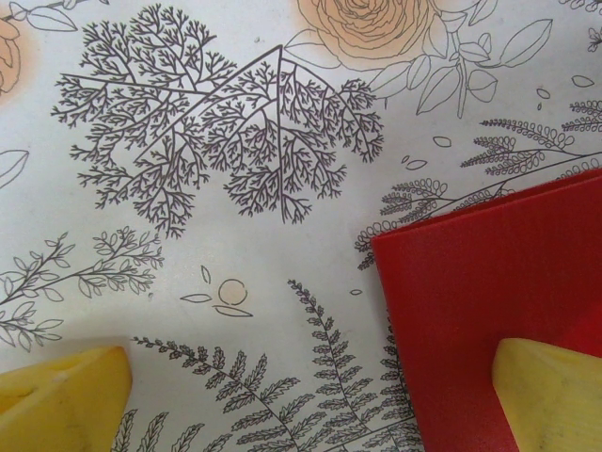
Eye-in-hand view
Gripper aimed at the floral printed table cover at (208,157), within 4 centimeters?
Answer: no
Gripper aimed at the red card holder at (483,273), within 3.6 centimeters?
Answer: no
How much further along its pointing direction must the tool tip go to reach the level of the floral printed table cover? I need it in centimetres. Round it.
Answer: Around 3 centimeters forward.
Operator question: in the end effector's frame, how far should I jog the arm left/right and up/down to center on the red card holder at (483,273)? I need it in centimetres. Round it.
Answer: It's 4 centimeters right and 2 centimeters up.
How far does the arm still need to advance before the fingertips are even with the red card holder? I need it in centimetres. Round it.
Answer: Roughly 1 centimeter ahead of the tips.
